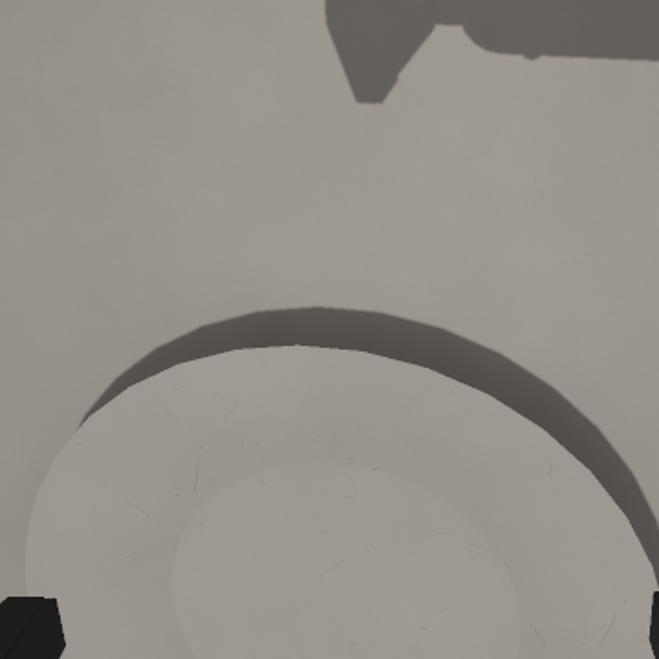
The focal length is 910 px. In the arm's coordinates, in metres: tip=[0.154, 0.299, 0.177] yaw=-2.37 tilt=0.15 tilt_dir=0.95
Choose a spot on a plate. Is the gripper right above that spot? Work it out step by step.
Plate: pixel (330, 522)
Going straight down, the gripper lands at: (470, 256)
Error right in the picture ≈ -0.039 m
Error up in the picture ≈ -0.079 m
Picture right, in the arm's axes = (cos(yaw), sin(yaw)) = (cos(-2.37), sin(-2.37)) = (-0.717, -0.697)
Picture up, in the arm's axes = (-sin(yaw), cos(yaw)) = (0.697, -0.717)
Move = error right * picture right + error up * picture up = -0.039 * (-0.717, -0.697) + (-0.079) * (0.697, -0.717) = (-0.027, 0.084) m
Goal = tip + move = (0.154, 0.299) + (-0.027, 0.084) = (0.127, 0.383) m
Length of the move = sqrt((-0.027)^2 + 0.084^2) = 0.088 m
Lined up (within 0.02 m)? 0.088 >= 0.02, so no
